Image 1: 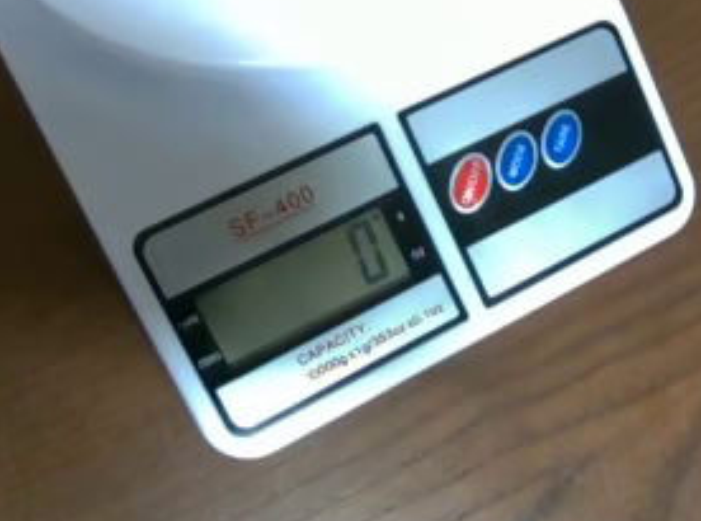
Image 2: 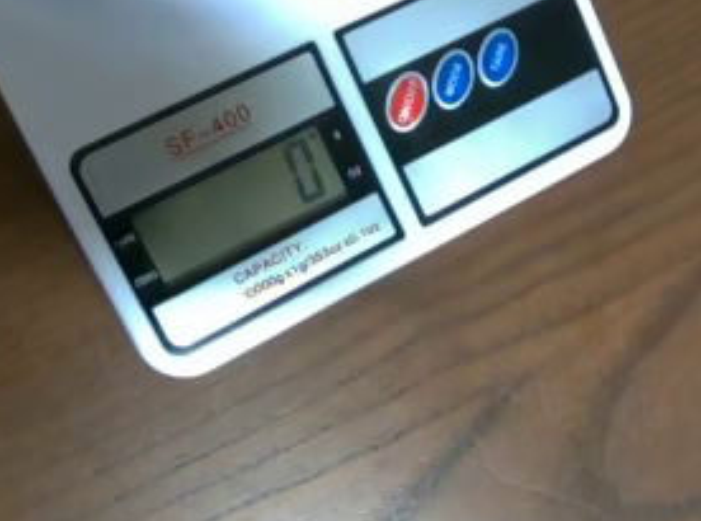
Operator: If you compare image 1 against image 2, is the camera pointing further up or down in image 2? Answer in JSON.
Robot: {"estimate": "down"}
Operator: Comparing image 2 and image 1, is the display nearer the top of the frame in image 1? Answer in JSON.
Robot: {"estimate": "no"}
